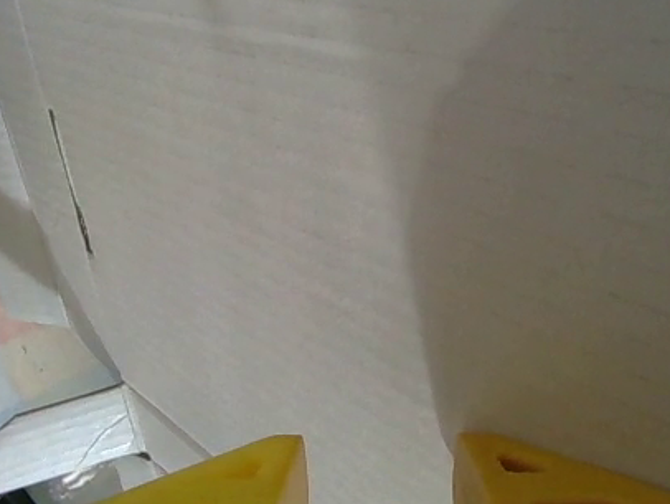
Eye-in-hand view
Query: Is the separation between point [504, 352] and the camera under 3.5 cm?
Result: no
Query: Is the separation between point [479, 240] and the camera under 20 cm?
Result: yes
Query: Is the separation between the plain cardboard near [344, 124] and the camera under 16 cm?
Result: yes
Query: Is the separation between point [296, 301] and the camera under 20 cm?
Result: yes
